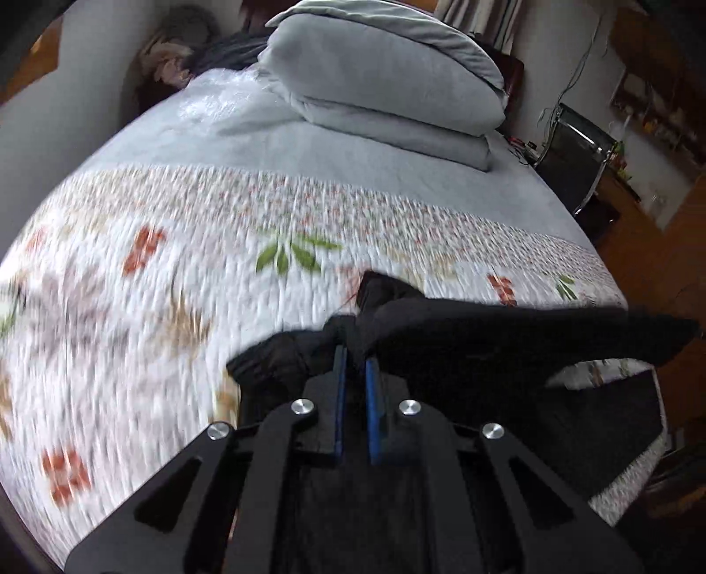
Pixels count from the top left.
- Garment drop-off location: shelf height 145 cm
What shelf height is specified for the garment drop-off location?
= The specified shelf height is 145 cm.
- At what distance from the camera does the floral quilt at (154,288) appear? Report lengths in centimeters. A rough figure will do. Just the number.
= 27
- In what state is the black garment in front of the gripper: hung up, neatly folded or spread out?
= Loosely spread out
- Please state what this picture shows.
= The picture shows a robotic or hand-held gripper positioned over a black garment on a bed with a floral cover.
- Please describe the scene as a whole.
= A bed in a room is covered with a white quilted spread bearing red, green and brown plant-like motifs, and a black garment lies on it in front of a dark two-fingered gripper. Grey bedding is stacked at the far end of the bed. A dark chair and wooden furniture are visible on the right.
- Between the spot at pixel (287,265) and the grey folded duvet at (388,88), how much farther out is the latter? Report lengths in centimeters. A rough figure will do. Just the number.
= 19
